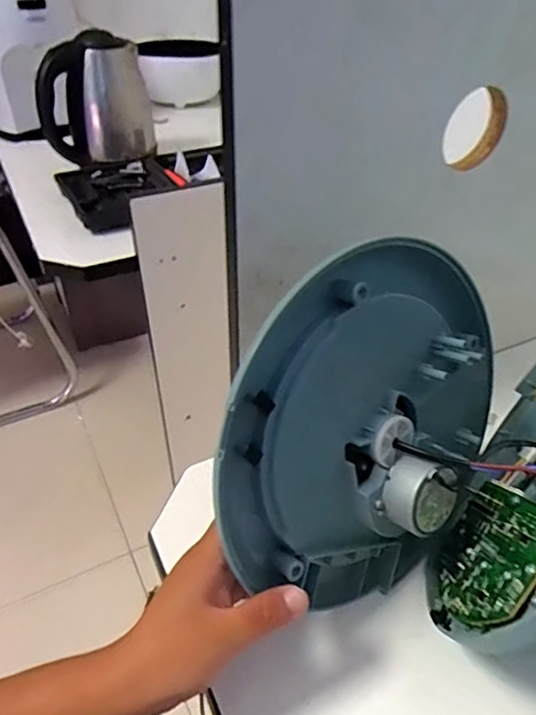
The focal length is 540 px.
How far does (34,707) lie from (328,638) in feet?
0.58

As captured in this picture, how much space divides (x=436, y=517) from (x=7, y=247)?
4.301 ft

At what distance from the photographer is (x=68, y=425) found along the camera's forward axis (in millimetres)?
1646

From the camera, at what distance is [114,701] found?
0.28 m

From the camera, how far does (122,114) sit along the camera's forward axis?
1.00 m

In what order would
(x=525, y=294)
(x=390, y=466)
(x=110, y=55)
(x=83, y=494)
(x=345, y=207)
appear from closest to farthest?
(x=390, y=466) < (x=345, y=207) < (x=525, y=294) < (x=110, y=55) < (x=83, y=494)

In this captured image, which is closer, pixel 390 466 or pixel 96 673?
pixel 96 673

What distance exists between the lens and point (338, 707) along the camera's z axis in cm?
32.7

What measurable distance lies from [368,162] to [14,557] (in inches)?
63.89

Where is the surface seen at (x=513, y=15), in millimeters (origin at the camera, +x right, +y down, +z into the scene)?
(166, -232, 369)

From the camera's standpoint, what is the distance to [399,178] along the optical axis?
1.334 ft

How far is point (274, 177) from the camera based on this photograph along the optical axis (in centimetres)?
35.7

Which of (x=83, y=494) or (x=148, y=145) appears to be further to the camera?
(x=83, y=494)

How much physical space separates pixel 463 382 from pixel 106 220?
0.64 meters

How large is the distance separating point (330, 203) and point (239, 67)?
120mm

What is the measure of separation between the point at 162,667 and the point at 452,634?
16.1 cm

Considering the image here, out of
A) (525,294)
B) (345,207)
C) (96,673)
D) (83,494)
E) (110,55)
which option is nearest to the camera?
(96,673)

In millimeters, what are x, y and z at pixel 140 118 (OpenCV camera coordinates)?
(-239, -447, 1017)

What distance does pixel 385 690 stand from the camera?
0.34 metres

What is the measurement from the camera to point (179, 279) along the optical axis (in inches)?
32.84

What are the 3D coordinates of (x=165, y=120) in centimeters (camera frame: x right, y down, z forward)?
(-24.6, -57.0, 131.0)

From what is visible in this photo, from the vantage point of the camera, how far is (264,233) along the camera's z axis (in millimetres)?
376

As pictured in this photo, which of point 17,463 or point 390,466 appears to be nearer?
point 390,466
